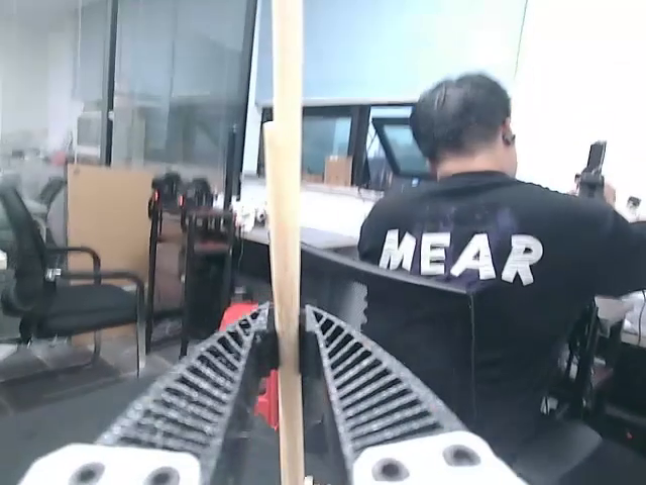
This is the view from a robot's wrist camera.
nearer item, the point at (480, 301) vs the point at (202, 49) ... The point at (480, 301).
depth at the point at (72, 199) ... 227 cm.
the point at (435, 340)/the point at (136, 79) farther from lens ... The point at (136, 79).
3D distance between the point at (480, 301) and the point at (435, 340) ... 9 cm.
